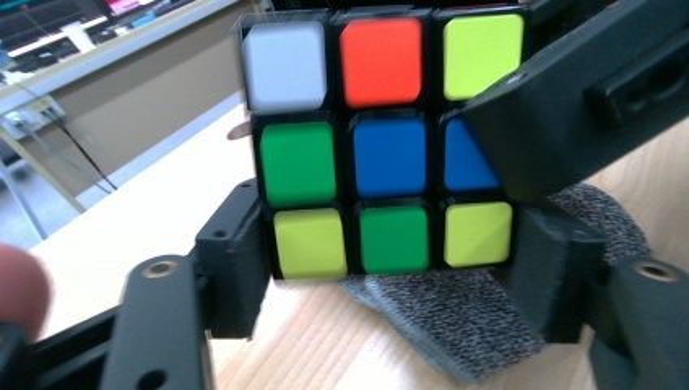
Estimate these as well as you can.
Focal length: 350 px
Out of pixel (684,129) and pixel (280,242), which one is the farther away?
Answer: Pixel (684,129).
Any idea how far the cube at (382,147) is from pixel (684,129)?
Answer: About 26.2 centimetres.
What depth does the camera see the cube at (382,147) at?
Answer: About 7.7 centimetres.
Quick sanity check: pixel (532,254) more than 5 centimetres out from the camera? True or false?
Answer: True.
